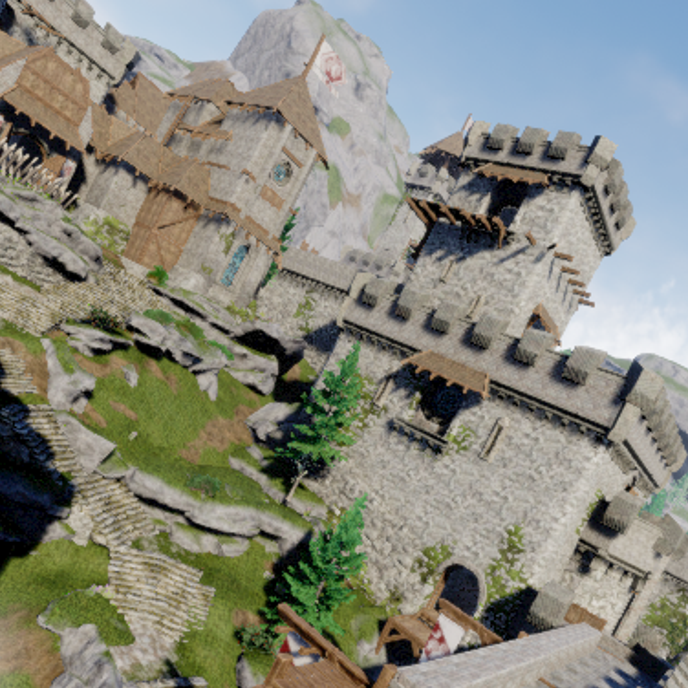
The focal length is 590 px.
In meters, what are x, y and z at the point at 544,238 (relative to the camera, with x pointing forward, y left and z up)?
(42.18, -14.14, 7.06)

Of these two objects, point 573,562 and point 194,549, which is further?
point 573,562

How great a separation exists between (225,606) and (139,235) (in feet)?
105

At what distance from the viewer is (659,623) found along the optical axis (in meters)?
53.5

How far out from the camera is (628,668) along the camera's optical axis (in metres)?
26.4

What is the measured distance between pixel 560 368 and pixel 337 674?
956 inches

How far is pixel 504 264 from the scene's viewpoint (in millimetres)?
43206

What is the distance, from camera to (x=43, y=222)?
36.8m

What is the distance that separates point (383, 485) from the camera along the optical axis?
36065 millimetres

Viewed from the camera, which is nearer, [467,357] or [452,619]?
[452,619]

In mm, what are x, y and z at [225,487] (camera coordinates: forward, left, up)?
(32670, 6670, -8321)

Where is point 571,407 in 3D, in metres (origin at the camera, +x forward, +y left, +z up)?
(31.12, -12.35, -3.55)

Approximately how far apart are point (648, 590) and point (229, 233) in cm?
4010

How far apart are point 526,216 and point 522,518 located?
896 inches

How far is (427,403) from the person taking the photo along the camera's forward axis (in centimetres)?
3703

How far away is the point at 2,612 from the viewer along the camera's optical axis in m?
21.5

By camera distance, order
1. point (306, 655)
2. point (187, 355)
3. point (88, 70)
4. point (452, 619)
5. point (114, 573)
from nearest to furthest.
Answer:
point (306, 655)
point (452, 619)
point (114, 573)
point (187, 355)
point (88, 70)

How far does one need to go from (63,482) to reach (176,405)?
38.4 ft

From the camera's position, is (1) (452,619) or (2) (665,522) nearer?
(1) (452,619)

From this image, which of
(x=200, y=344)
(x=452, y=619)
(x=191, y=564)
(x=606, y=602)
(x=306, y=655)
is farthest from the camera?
(x=200, y=344)

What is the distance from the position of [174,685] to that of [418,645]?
13.1 meters

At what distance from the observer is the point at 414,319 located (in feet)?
127

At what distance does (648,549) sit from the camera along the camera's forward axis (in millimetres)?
31926
